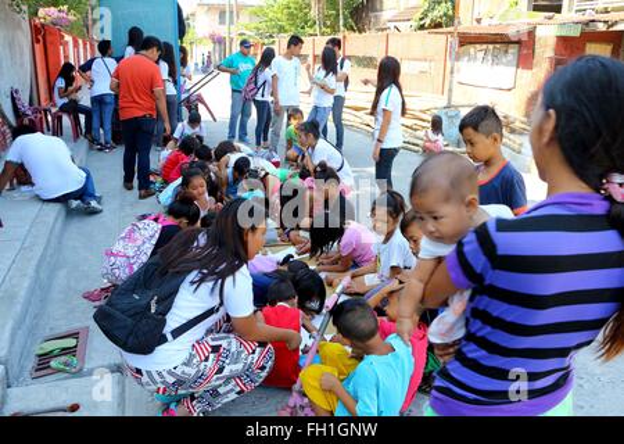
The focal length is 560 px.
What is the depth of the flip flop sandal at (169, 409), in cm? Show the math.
Edge pixels: (159, 409), (176, 409)
Real size ≈ 8.3 cm
Apparent size = 176 - 159 = 17 px
Depth = focal length · real size / apparent size = 560 · 8.3 / 17 = 273.4 cm
